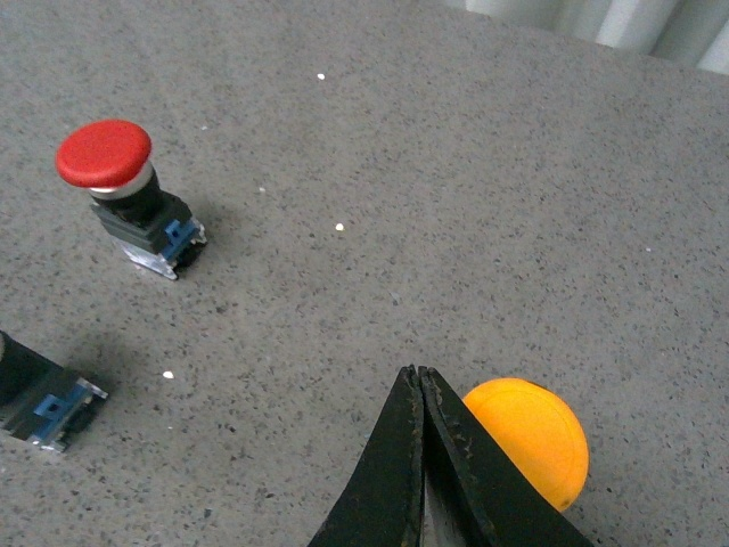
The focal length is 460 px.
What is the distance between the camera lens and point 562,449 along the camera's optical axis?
12.5 centimetres

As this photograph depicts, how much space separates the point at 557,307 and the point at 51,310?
260mm

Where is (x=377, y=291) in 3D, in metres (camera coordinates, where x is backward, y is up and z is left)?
(-0.238, -0.006, -0.007)

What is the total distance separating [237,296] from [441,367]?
4.31 inches

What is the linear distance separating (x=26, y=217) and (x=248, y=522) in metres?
0.216

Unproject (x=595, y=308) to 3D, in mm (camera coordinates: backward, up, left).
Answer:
(-235, -15, -120)

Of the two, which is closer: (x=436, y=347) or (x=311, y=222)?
(x=436, y=347)

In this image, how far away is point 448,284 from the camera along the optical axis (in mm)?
241

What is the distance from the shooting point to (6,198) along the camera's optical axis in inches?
10.55

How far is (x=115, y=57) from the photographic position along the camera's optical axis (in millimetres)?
342

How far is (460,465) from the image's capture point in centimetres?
6.9

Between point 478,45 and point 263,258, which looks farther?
point 478,45

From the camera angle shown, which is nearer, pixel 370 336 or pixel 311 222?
pixel 370 336

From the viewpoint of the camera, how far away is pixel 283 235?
25.7 cm

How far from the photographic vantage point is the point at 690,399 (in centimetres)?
21.0

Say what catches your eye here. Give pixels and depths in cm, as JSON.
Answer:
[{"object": "yellow cap", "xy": [534, 442], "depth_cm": 12.6}]

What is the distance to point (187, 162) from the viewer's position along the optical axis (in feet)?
0.940

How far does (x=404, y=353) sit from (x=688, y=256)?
17.2cm
